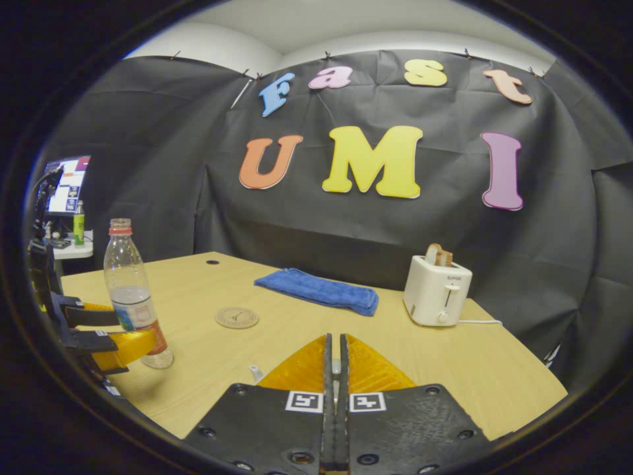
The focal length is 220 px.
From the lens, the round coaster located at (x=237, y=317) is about 38.9 cm away.
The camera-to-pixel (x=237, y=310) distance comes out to 42.2 cm.
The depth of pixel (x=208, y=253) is 92.4 cm.
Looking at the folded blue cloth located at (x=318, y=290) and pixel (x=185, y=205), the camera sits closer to the folded blue cloth located at (x=318, y=290).
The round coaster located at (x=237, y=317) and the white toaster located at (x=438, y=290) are 44.2 cm apart.
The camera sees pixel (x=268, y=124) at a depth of 92.4 cm.
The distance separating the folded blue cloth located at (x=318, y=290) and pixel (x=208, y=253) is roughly 64.1 cm.
